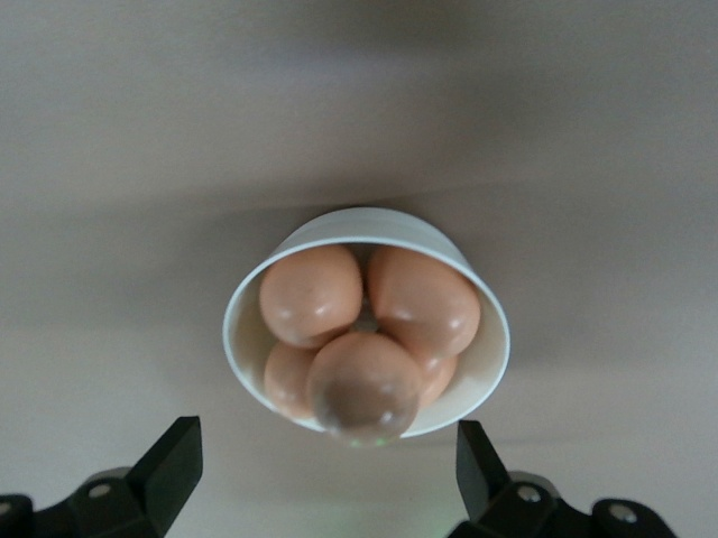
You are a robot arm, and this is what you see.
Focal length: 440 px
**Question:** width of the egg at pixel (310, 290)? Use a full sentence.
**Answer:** From the image, the width of the egg at pixel (310, 290) is estimated at 0.040 meters.

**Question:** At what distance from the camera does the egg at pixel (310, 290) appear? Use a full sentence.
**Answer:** The egg at pixel (310, 290) is at a depth of 0.162 meters.

